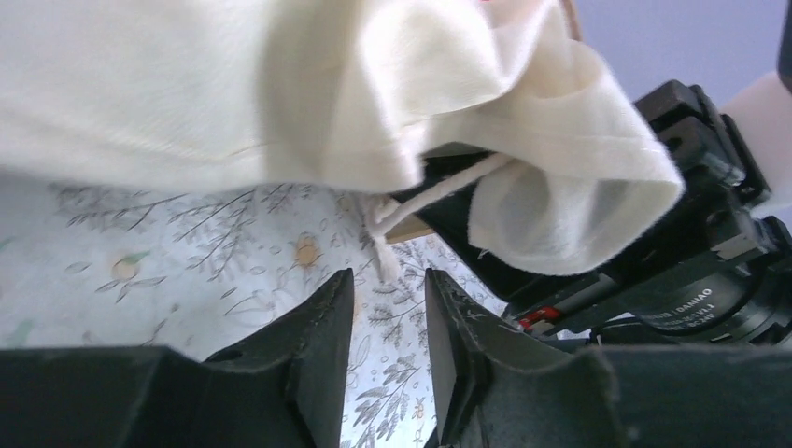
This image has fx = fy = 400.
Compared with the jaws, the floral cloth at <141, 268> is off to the left.
